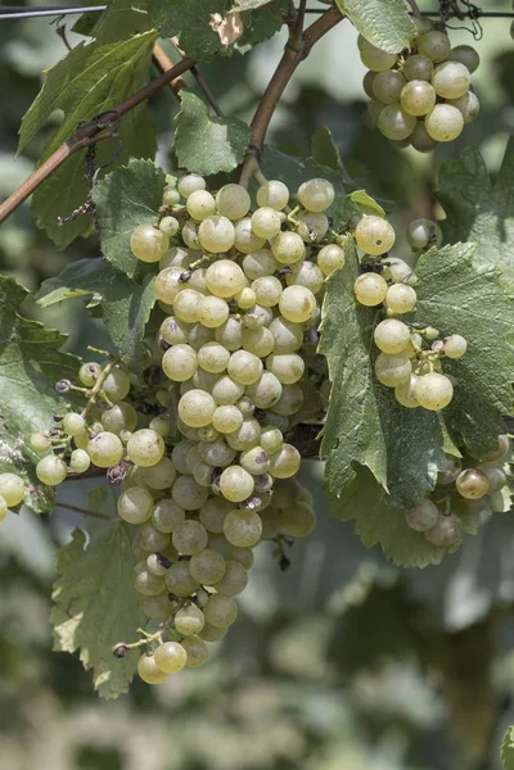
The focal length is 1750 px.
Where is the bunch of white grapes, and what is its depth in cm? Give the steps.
Location: (397, 300)
Edge pixels: (374, 216), (428, 408)
Size in pixels = √((428 - 374)² + (408 - 216)²) = 199 px
Actual size ≈ 8.0 cm
Distance from the camera = focal length × actual size / size in pixels = 1750 × 8.0 / 199 = 70.4 cm
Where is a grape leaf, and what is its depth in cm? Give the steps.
Location: (370, 403)
Edge pixels: (347, 239), (404, 506)
Size in pixels = √((404 - 347)² + (506 - 239)²) = 273 px
Actual size ≈ 11.0 cm
Distance from the camera = focal length × actual size / size in pixels = 1750 × 11.0 / 273 = 70.5 cm
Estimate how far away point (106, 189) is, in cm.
73.7
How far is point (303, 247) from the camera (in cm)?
69.6
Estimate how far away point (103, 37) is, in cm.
76.9
